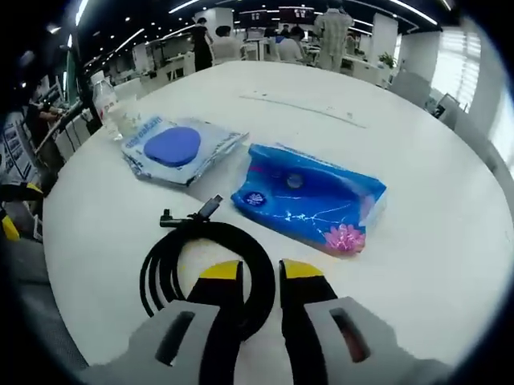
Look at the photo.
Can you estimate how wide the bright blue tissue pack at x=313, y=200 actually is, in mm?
74 millimeters
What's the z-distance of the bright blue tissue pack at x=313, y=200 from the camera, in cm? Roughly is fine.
15 centimeters
